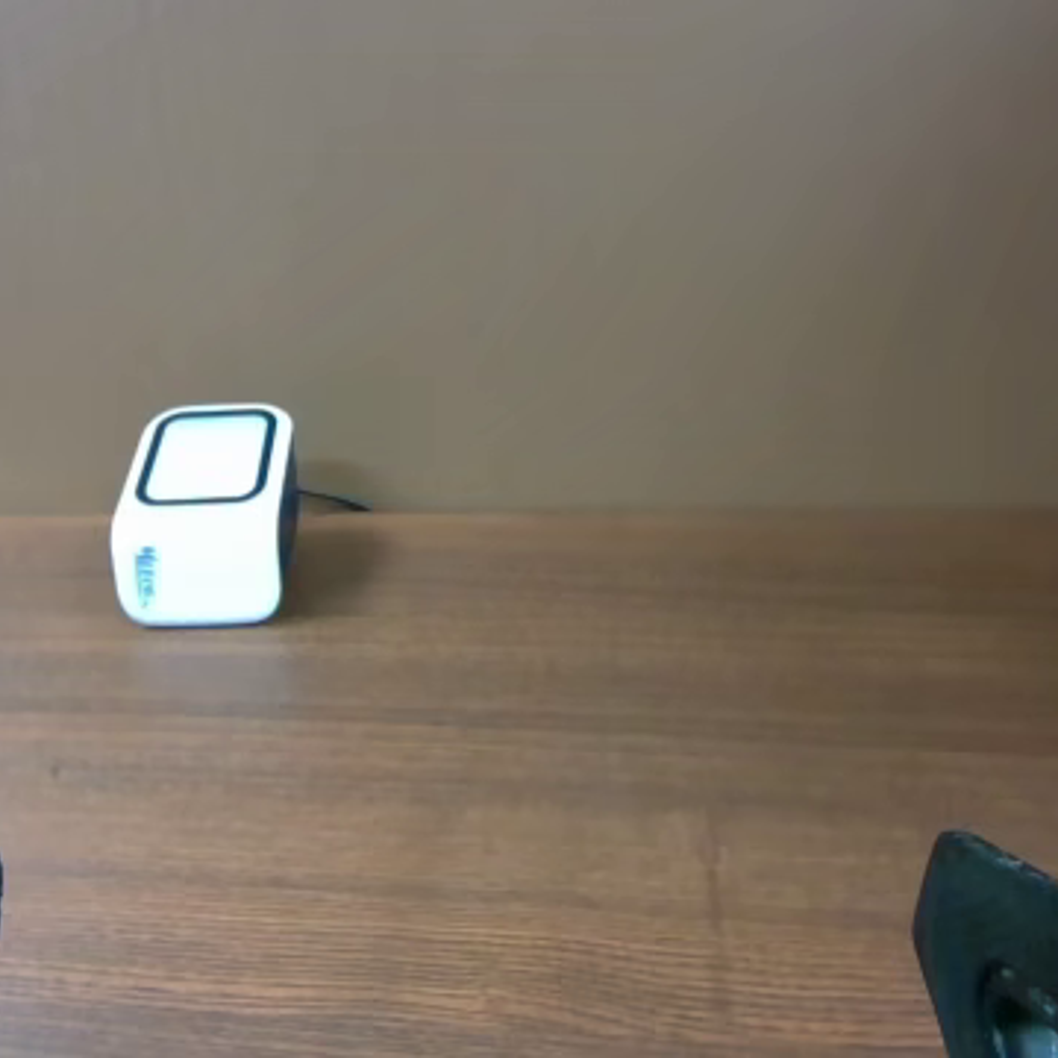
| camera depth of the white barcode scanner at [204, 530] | 502 mm |
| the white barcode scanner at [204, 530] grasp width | 96 mm |
